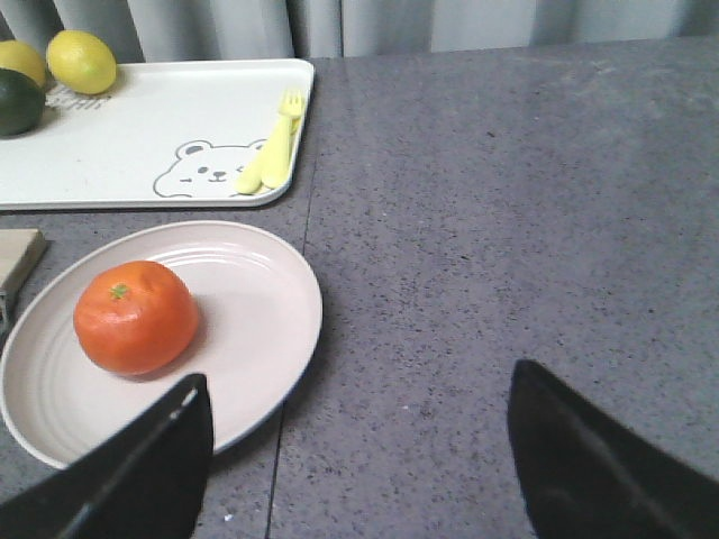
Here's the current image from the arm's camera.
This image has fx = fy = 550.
<question>Someone wants to drag the plate at column 253, row 286 to the orange at column 136, row 317. Do they drag it right or left in the picture?</question>
<answer>Left.</answer>
<question>Does pushing the gripper 13 cm ahead make its fingertips overshoot the orange at column 136, row 317? (Y/N)</question>
<answer>N.</answer>
